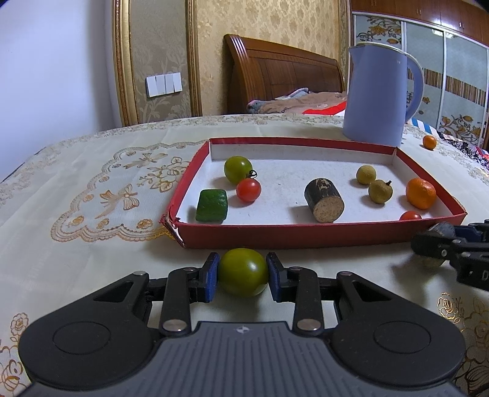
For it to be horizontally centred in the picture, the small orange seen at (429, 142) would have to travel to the left.
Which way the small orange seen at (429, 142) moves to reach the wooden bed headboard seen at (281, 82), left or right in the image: left.
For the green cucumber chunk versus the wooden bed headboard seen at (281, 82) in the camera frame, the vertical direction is down.
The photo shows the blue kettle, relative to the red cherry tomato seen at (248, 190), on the right.
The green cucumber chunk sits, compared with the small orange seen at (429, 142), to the left in the photo.
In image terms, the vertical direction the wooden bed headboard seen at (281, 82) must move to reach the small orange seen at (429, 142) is down.
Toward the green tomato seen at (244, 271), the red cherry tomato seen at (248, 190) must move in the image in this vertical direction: down.
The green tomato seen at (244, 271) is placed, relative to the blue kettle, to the left in this shot.
